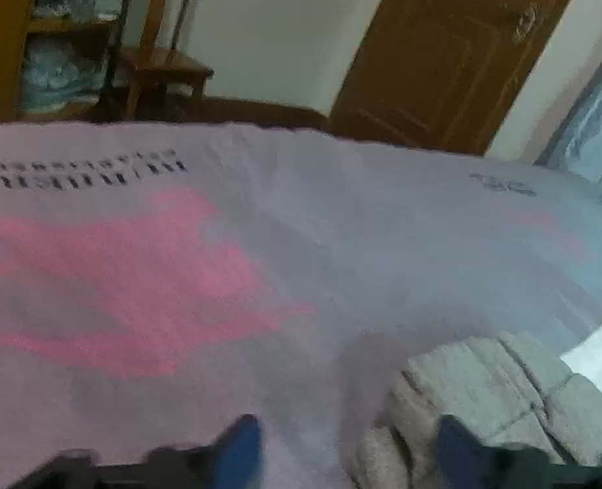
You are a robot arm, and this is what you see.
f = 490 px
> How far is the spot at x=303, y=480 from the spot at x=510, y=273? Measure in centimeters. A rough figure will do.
About 31 cm
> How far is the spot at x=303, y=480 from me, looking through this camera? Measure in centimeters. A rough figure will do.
About 18 cm
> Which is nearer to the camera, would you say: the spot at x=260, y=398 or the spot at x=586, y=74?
The spot at x=260, y=398
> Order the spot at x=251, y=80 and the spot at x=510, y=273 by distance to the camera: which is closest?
The spot at x=510, y=273
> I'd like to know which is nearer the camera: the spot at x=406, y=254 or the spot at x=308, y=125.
The spot at x=406, y=254
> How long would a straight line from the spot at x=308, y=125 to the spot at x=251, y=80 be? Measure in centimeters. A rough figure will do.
About 34 cm
